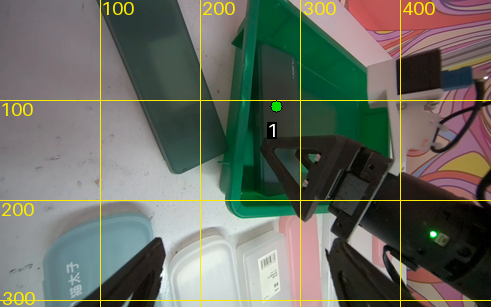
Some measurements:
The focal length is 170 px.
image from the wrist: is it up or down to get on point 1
Up.
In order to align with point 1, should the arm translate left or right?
Right.
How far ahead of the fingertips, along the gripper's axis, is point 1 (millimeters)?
178 mm.
